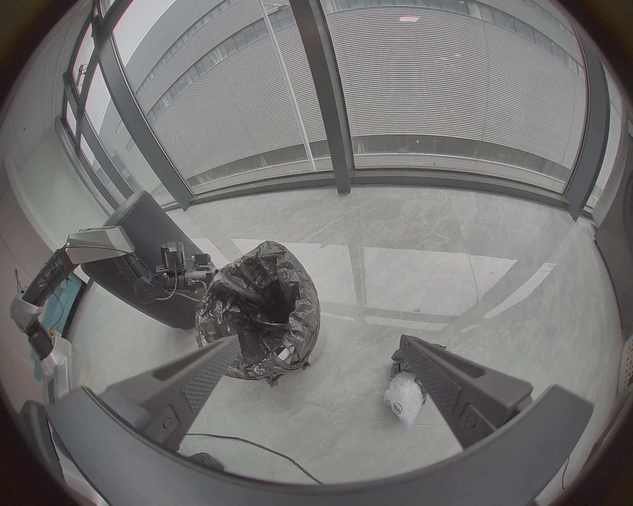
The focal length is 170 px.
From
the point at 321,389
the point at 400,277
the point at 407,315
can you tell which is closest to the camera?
the point at 321,389

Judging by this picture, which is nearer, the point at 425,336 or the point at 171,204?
the point at 425,336

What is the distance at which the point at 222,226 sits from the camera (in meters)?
0.937

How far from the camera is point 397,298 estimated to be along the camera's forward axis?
0.448 meters

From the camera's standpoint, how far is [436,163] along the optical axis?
690 millimetres

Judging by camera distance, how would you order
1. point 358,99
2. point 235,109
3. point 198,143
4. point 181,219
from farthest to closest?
point 181,219 → point 198,143 → point 235,109 → point 358,99

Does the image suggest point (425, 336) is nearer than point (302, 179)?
Yes

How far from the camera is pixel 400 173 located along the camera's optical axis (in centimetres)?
75.6

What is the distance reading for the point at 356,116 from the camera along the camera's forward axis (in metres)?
0.640

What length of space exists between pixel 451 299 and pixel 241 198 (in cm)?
127.9

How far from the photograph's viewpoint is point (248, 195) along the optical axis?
3.667 feet

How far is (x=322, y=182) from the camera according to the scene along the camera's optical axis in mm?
908

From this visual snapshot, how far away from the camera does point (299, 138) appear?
2.705ft

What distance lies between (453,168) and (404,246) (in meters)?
0.581

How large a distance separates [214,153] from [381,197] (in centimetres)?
112.6

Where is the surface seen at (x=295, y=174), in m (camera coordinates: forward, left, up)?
(0.991, 0.132, 0.491)

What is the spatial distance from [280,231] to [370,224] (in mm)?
393

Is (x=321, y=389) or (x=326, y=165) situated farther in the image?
(x=326, y=165)

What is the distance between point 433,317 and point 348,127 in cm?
83.5

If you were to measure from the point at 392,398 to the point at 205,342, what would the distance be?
1.217 ft

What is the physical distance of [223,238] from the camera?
0.851 m

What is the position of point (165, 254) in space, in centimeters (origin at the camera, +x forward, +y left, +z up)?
(31.8, 35.8, 0.0)

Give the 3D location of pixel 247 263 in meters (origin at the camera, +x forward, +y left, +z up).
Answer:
(0.340, 0.146, -0.018)
